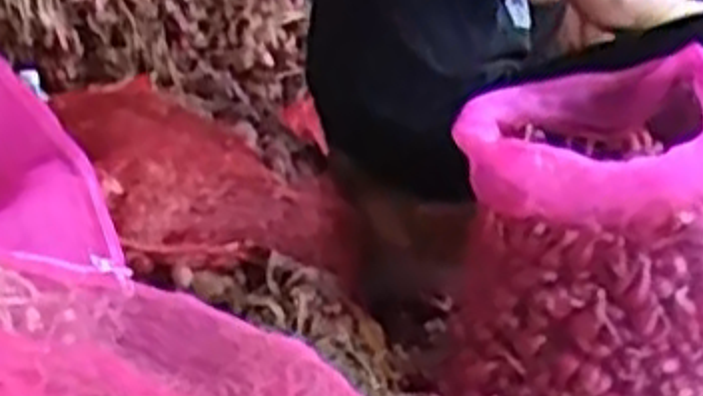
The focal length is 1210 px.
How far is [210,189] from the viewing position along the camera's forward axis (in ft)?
4.828

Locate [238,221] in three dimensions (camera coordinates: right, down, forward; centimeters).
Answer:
(-14.0, 2.8, 148.6)

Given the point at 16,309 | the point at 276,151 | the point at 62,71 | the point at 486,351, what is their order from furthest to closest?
the point at 62,71, the point at 276,151, the point at 486,351, the point at 16,309

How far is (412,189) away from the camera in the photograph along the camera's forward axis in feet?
5.217

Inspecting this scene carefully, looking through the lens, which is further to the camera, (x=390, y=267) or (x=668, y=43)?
(x=390, y=267)

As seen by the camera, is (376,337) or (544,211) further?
(376,337)

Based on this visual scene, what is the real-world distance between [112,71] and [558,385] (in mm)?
1017

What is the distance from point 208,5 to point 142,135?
0.607 m

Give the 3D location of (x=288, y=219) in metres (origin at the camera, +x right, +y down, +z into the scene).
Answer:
(-0.079, 0.026, 1.505)

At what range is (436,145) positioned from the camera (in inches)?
62.19

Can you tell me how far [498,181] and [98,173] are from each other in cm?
46.9

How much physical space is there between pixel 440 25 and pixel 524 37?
0.566ft

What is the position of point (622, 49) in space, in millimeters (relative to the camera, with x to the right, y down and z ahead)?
(318, -175, 1435)

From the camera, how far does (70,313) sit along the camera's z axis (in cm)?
120.6

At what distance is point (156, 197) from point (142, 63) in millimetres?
704

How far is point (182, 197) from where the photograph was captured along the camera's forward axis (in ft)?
4.715

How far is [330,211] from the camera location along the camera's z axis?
154.8 centimetres

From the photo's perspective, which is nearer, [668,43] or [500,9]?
[668,43]

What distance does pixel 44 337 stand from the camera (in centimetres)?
120.1

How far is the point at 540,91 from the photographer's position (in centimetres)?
140.9

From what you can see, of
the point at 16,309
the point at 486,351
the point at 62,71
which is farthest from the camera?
the point at 62,71

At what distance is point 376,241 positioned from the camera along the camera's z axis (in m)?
1.568

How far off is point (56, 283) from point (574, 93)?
627 mm
